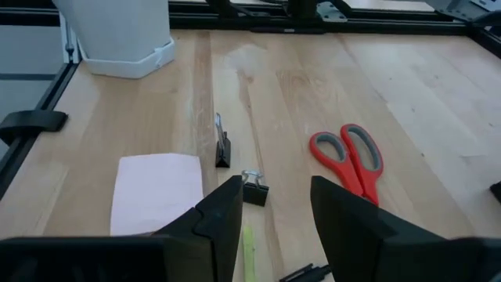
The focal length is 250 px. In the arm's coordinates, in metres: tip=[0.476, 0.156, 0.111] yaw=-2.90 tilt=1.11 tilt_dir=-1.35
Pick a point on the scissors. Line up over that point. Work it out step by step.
Scissors: pixel (357, 176)
Going straight down, the gripper lands at: (259, 269)
Error right in the image ≈ 0.099 m
Error up in the image ≈ 0.086 m
Image right, in the arm's axes = (cos(yaw), sin(yaw)) = (cos(-2.90), sin(-2.90)) = (-0.971, -0.239)
Image up, in the arm's axes = (-sin(yaw), cos(yaw)) = (0.239, -0.971)
Move = error right × image right + error up × image up = 0.099 × (-0.971, -0.239) + 0.086 × (0.239, -0.971) = (-0.076, -0.107) m
Target = tip + move = (0.476, 0.156) + (-0.076, -0.107) = (0.400, 0.049) m
Distance to move = √((-0.076)² + (-0.107)²) = 0.131 m
Already lined up (within 0.02 m)? 0.131 ≥ 0.02, so no
